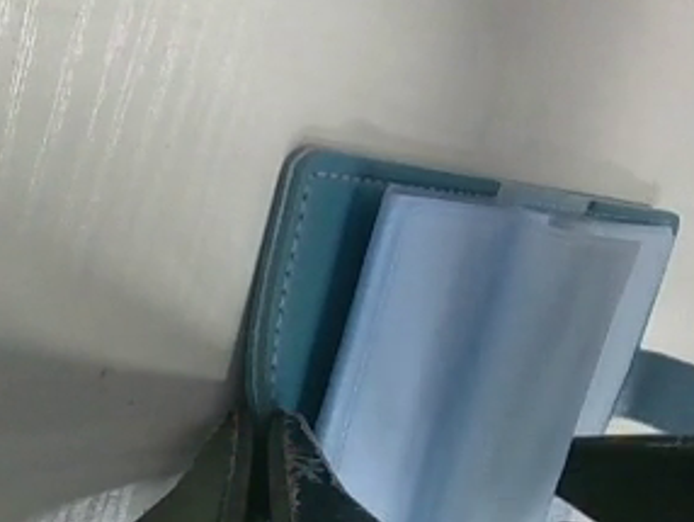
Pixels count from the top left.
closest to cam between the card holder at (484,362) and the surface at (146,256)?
the surface at (146,256)
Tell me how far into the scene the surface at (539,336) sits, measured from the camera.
0.214 meters
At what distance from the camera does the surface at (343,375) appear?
0.161 meters
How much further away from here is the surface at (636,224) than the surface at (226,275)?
0.111 meters
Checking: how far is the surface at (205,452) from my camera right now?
0.121 meters
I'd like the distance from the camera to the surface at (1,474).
0.117 meters
